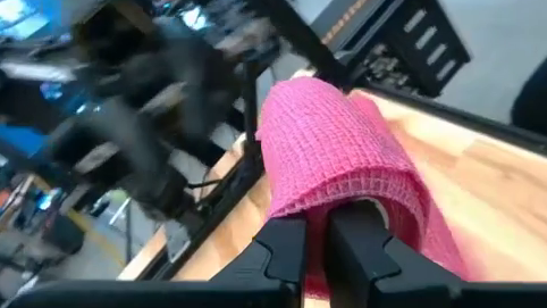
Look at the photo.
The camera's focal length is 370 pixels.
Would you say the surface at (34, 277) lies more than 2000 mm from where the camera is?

Yes

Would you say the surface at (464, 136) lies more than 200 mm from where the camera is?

Yes

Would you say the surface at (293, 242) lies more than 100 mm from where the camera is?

No

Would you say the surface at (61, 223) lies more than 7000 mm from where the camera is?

No

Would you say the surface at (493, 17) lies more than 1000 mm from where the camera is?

Yes

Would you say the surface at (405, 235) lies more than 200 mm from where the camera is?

No

